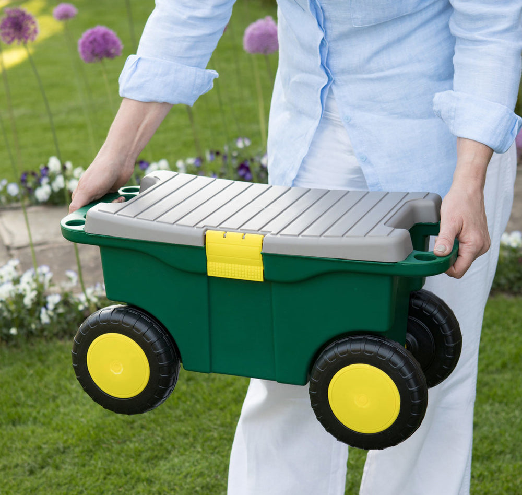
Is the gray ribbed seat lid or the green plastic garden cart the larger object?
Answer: green plastic garden cart
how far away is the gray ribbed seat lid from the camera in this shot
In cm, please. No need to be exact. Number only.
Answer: 148
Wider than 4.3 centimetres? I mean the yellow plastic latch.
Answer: Yes.
